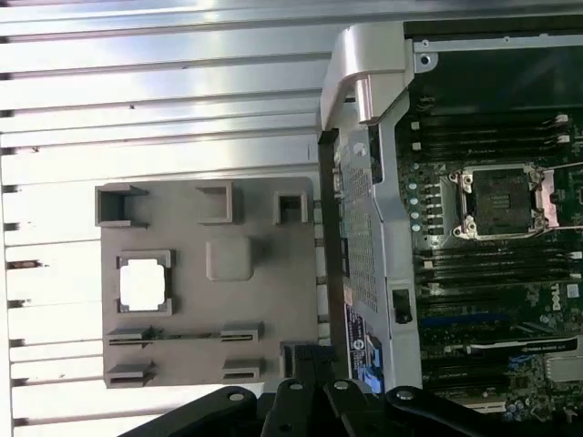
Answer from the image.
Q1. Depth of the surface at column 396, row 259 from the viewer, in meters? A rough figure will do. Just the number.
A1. 0.21

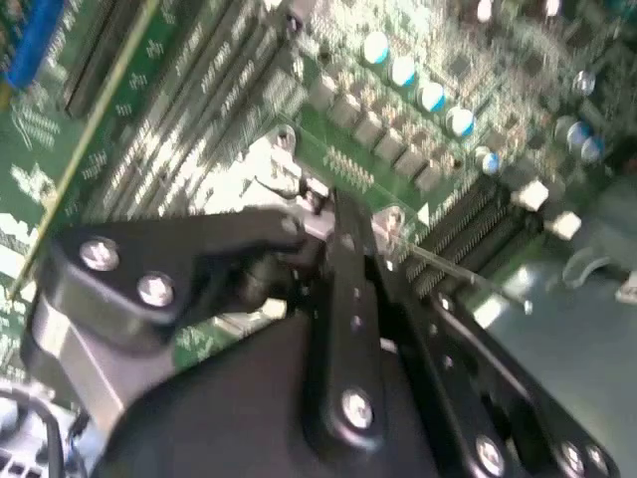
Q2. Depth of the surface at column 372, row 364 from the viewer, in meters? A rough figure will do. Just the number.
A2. 0.08

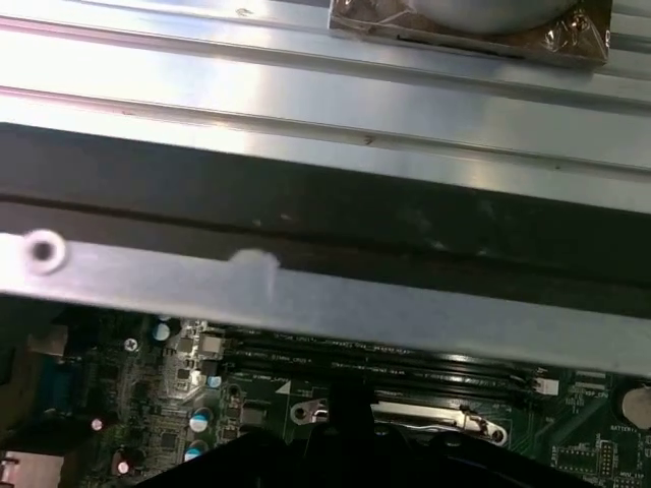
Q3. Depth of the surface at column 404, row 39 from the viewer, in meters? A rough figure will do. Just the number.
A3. 0.24

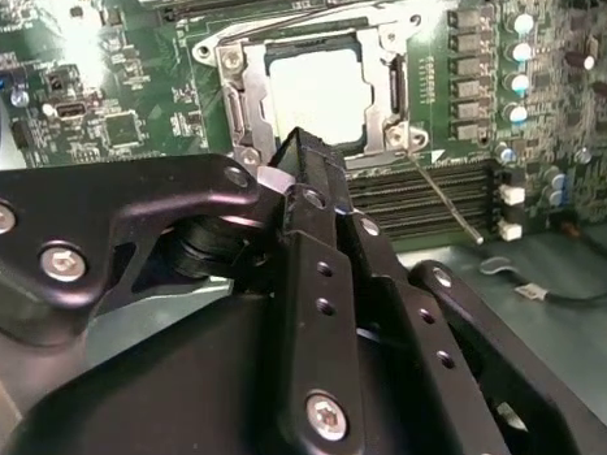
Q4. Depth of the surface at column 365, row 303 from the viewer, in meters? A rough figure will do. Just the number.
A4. 0.11

